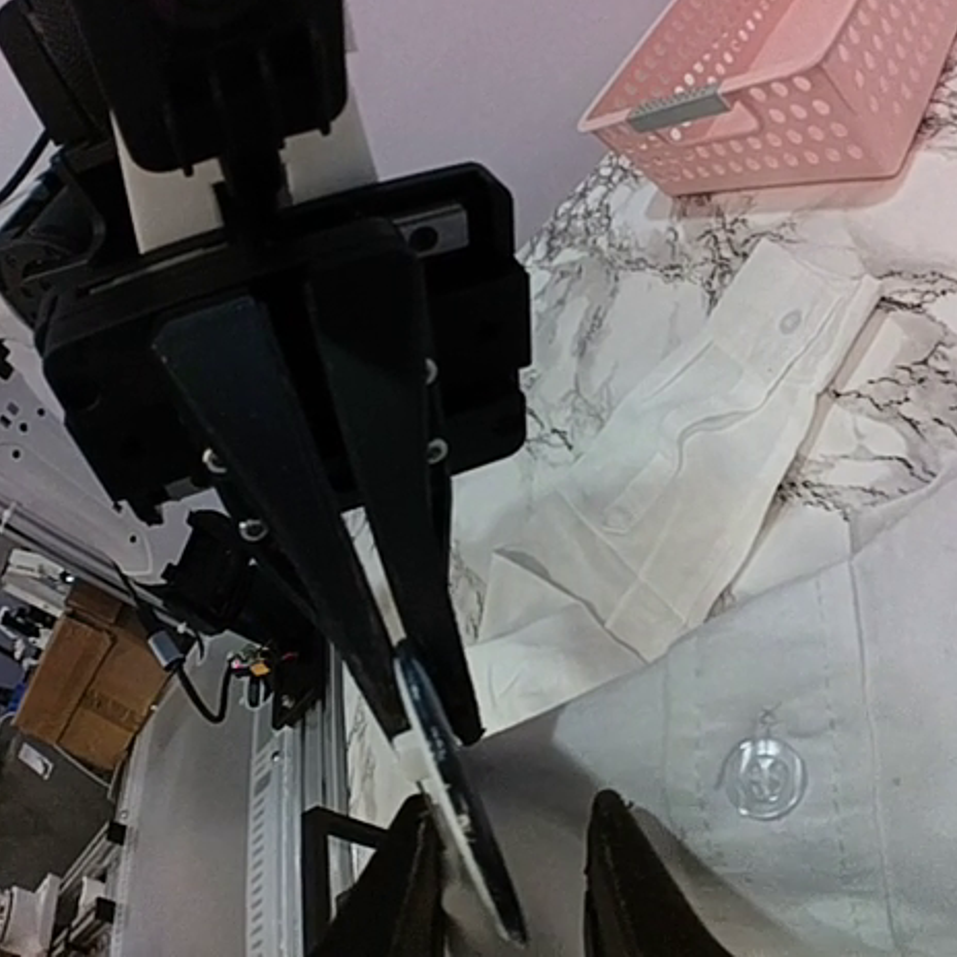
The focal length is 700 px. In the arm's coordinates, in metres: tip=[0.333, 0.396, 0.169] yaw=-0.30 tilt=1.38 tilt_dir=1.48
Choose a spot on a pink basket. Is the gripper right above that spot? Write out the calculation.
Pink basket: pixel (776, 75)
Spot straight below the gripper: (511, 821)
Gap right in the picture ≈ 0.125 m
Gap up in the picture ≈ 0.277 m
Picture right, in the arm's axes = (cos(yaw), sin(yaw)) = (cos(-0.30), sin(-0.30)) = (0.955, -0.296)
Picture up, in the arm's axes = (-sin(yaw), cos(yaw)) = (0.296, 0.955)
Move = gap right × picture right + gap up × picture up = 0.125 × (0.955, -0.296) + 0.277 × (0.296, 0.955) = (0.201, 0.228) m
Target = tip + move = (0.333, 0.396) + (0.201, 0.228) = (0.534, 0.624) m
Length of the move = √(0.201² + 0.228²) = 0.304 m
Lined up (within 0.02 m)? 0.304 ≥ 0.02, so no
